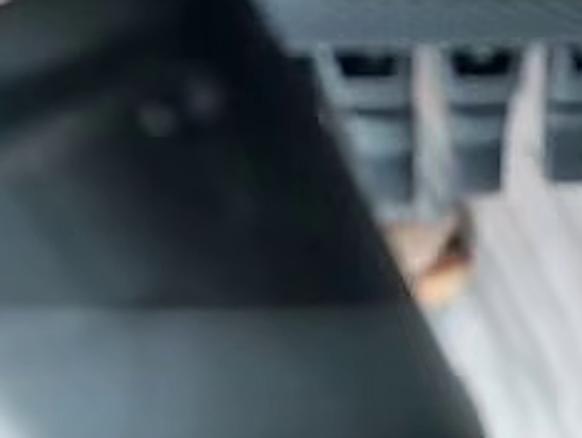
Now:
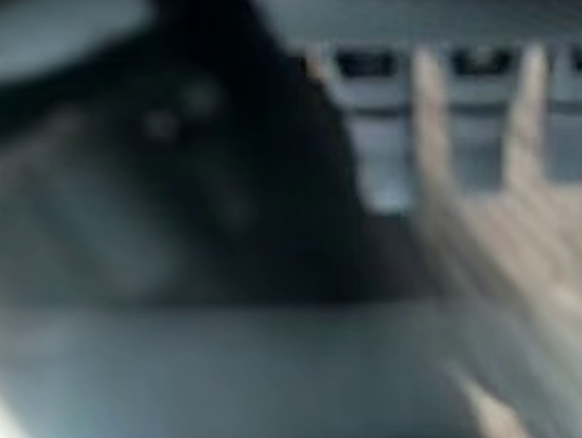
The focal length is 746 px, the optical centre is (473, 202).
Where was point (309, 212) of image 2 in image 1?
on the gripper
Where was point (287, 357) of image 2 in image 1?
on the gripper
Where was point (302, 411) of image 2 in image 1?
on the gripper
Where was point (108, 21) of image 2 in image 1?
moved
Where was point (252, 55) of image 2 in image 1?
on the gripper
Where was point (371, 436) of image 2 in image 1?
on the gripper
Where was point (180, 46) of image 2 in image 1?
on the gripper
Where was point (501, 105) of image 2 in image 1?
on the gripper
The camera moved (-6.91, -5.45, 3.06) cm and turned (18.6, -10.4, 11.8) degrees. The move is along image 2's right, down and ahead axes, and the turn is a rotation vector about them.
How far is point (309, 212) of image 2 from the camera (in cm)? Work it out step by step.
Same point in image 1: it moves with the camera, so can't triangulate
Depth by eye ≈ 6.9 cm
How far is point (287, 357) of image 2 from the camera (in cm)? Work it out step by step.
Same point in image 1: it moves with the camera, so can't triangulate
Depth by eye ≈ 6.8 cm
